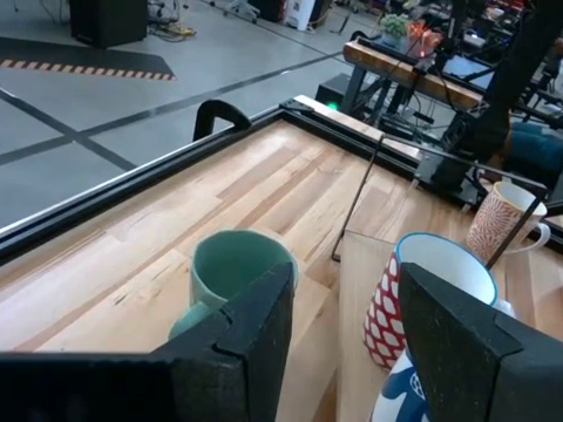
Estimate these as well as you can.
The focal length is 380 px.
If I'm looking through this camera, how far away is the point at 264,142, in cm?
That's 71.2 centimetres.
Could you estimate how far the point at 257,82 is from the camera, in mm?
Approximately 3567 millimetres.
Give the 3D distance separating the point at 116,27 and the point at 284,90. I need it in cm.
Around 148.6 centimetres.
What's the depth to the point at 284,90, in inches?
About 141.3 inches.
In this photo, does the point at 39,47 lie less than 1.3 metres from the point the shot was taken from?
No
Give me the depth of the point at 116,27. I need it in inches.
130.0 inches.
